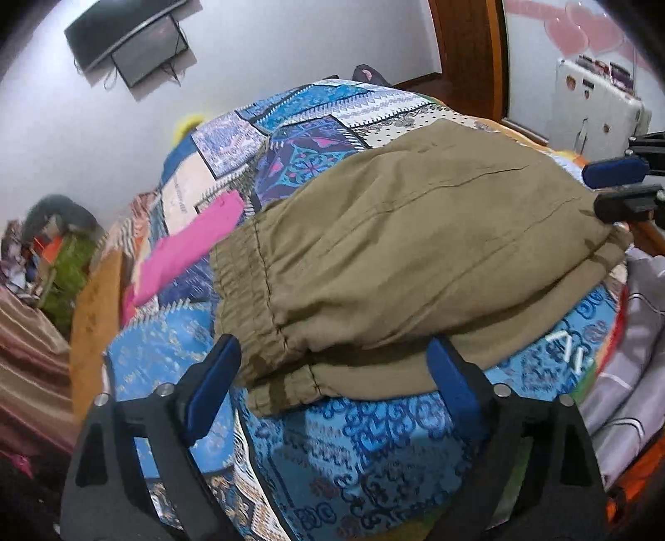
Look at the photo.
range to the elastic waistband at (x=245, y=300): 0.155m
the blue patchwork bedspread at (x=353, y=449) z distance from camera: 0.105m
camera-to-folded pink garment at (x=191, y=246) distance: 0.366m
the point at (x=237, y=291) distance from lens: 0.166m
